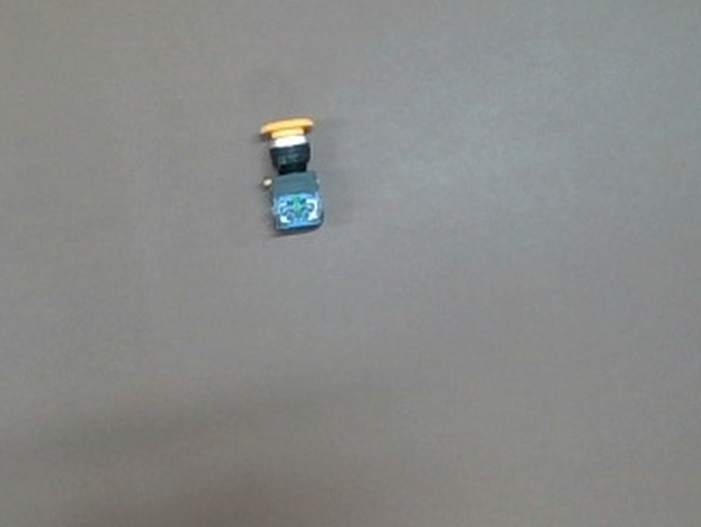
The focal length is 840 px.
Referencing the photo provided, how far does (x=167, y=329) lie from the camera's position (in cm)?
63.0

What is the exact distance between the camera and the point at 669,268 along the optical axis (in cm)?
63.7

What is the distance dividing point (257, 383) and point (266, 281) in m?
0.078

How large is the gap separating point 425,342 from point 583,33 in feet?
0.816

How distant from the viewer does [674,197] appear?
0.637 m

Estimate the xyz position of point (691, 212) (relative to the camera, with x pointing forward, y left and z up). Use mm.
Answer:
(637, -248, 35)

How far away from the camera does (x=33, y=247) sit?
62.7 centimetres

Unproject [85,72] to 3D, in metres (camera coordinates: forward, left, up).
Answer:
(0.627, 0.199, 0.142)

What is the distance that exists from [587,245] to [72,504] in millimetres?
442

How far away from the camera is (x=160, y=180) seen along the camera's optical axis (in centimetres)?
62.9

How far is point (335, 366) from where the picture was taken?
633mm

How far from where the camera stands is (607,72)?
0.635 m

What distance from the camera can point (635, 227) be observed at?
0.636 meters

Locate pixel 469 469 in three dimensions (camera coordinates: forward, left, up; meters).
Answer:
(0.636, -0.090, -0.158)

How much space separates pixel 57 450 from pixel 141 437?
0.224 feet

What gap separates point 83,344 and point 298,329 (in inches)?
6.59

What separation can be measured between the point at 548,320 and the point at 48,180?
39.2 cm

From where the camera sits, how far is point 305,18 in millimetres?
630
